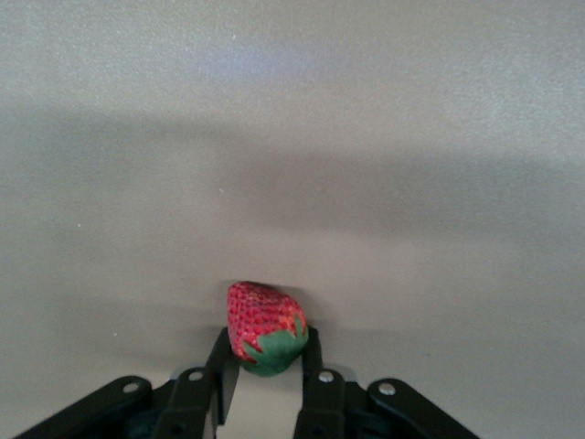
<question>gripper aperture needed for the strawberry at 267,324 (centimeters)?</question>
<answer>3.1 centimeters</answer>
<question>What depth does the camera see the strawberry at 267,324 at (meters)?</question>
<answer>0.133 meters</answer>
